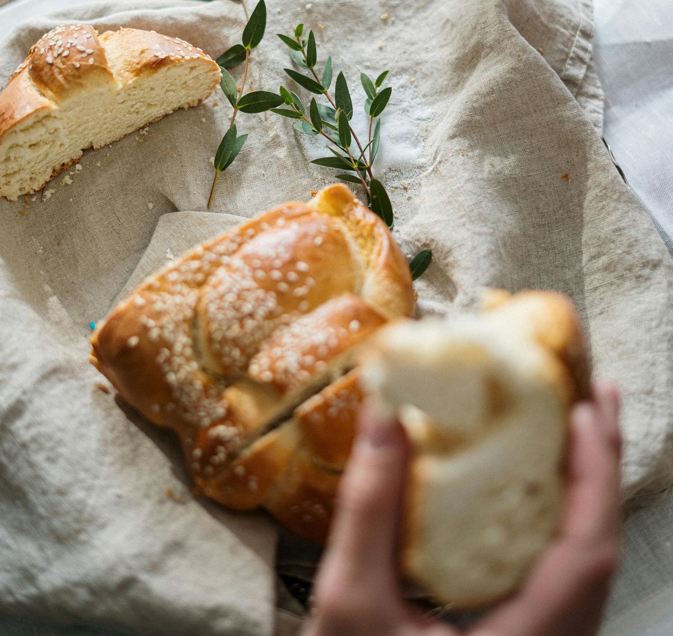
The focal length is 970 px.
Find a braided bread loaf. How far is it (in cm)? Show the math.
Position in the image: (263, 352)
Edge pixels: (198, 484), (341, 185)
Size in pixels = √((341 - 198)² + (484 - 185)²) = 331 px
Physical size ≈ 14.2 cm
Depth = focal length · physical size / size in pixels = 970 · 14.2 / 331 = 41.6 cm
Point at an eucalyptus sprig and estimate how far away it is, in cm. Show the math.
Position in the image: (341, 123)
Edge pixels: (293, 32), (422, 273)
Size in pixels = √((422 - 293)² + (273 - 32)²) = 273 px
Physical size ≈ 14.7 cm
Depth = focal length · physical size / size in pixels = 970 · 14.7 / 273 = 52.2 cm
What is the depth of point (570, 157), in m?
0.522
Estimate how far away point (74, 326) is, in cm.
49.6
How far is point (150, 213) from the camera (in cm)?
52.6
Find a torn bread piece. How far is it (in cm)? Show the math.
Position in the image: (482, 438)
Edge pixels: (463, 608), (498, 293)
Size in pixels = √((498 - 463)² + (608 - 293)²) = 317 px
Physical size ≈ 10.7 cm
Depth = focal length · physical size / size in pixels = 970 · 10.7 / 317 = 32.7 cm
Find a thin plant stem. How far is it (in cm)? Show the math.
Position in the image: (232, 118)
Edge pixels: (208, 207), (244, 3)
Size in pixels = √((244 - 208)² + (207 - 3)²) = 207 px
Physical size ≈ 11.7 cm
Depth = focal length · physical size / size in pixels = 970 · 11.7 / 207 = 54.8 cm
